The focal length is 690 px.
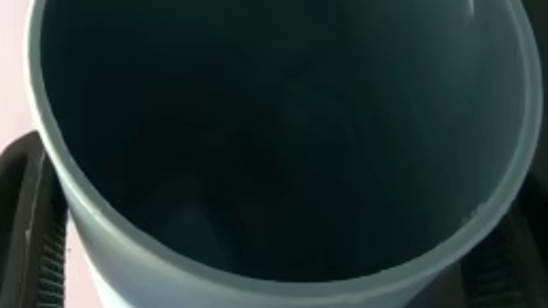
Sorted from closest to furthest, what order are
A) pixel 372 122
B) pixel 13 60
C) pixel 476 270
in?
pixel 476 270 → pixel 372 122 → pixel 13 60

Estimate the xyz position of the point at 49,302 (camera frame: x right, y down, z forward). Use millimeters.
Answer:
(-31, 21, 92)

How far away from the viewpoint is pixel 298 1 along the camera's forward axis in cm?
12.9

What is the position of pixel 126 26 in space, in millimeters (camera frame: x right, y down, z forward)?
(-26, -22, 120)

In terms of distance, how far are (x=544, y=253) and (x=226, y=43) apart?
0.070 metres

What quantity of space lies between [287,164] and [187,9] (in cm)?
4.9

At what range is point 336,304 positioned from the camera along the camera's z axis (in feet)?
0.257

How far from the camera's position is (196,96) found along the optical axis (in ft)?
0.488

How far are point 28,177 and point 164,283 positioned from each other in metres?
0.034

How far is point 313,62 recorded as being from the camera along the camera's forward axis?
5.51 inches

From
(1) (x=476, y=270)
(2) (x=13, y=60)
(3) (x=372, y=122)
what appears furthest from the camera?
(2) (x=13, y=60)

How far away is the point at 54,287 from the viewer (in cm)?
9.6

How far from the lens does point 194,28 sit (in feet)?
0.432

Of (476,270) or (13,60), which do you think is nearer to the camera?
(476,270)

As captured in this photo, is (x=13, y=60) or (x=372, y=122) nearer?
(x=372, y=122)

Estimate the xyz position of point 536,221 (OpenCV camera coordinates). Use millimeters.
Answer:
(38, 10, 106)

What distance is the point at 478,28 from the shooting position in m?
0.107

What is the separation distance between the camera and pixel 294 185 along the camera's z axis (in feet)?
0.539

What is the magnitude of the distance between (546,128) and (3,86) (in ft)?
0.823

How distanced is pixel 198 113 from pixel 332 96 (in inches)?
1.19

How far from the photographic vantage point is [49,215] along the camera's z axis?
99mm
